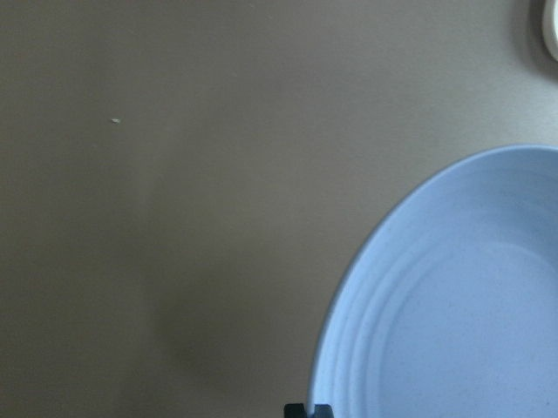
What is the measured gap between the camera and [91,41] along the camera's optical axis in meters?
0.201

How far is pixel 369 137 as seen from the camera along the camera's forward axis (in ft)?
0.856

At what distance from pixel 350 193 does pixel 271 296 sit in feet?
0.265

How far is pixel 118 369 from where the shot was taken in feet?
0.705

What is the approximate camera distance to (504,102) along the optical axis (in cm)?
29.8

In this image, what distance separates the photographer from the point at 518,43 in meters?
0.300

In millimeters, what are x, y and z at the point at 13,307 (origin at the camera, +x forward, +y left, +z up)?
(196, 129, -47)

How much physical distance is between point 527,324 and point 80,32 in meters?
0.258

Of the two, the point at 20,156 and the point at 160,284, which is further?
the point at 160,284

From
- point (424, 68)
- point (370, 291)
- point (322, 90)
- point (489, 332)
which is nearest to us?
point (370, 291)

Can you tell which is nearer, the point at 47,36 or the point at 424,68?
the point at 47,36

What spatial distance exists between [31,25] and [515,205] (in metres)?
0.241

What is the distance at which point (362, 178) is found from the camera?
0.260m

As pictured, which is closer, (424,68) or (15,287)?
(15,287)

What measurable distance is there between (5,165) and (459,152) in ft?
0.898

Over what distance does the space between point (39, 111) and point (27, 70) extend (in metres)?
0.019

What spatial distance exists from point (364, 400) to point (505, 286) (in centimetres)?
8.6

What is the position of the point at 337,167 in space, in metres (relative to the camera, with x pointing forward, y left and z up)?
(0.254, -0.037, 0.027)

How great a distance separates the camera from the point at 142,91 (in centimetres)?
21.2

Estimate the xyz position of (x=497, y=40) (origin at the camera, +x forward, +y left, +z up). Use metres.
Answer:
(0.292, -0.158, 0.124)

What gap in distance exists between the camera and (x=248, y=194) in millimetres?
235

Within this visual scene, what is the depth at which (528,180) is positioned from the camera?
0.181 m

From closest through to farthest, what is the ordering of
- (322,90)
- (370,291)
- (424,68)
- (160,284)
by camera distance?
(370,291) → (160,284) → (322,90) → (424,68)
